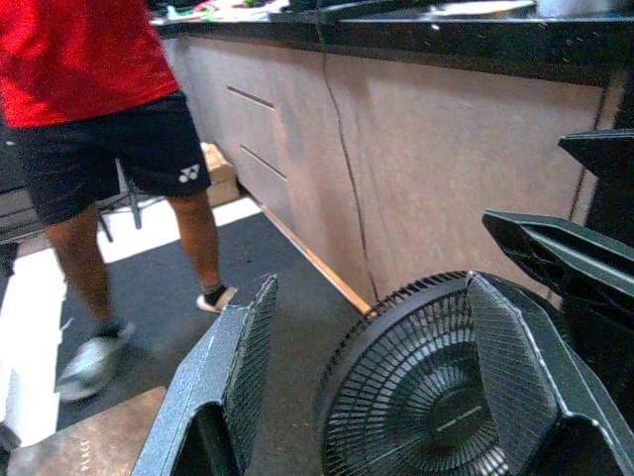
In camera coordinates, pixel (103, 364) has a depth of 43.7 inches.
In this image, the depth of pixel (543, 398) is roughly 2.7 inches.
The estimated depth of pixel (229, 374) from the camera is 2.9 inches.
Pixel (615, 60) lies at a distance from pixel (461, 324) of about 12.7 inches.
